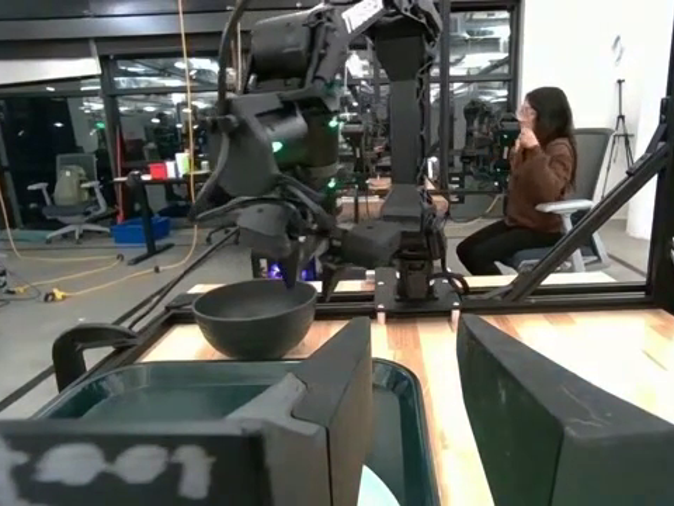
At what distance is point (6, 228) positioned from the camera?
191.99 inches

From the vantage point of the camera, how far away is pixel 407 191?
0.616m

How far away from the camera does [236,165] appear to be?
0.369m

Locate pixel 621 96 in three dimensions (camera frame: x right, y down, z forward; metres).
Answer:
(2.909, -1.605, 4.387)

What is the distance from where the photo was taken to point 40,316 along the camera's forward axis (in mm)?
3085

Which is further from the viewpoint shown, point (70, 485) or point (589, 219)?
point (589, 219)

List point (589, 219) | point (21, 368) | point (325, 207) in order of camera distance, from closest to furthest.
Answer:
point (325, 207), point (589, 219), point (21, 368)

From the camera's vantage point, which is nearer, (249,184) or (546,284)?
(249,184)

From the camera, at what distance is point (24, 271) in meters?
4.119

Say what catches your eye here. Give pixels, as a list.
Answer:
- dark bowl (256, 316)

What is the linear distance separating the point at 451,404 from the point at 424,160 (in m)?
0.323

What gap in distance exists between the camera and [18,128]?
4.903 m

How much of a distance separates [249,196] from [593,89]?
5.139m

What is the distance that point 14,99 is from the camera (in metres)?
4.835

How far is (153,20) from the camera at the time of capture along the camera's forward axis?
450.1 centimetres

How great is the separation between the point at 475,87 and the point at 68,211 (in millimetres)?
4493

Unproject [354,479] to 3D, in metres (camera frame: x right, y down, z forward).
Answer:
(0.003, 0.037, 0.073)

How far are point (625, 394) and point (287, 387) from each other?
481 millimetres
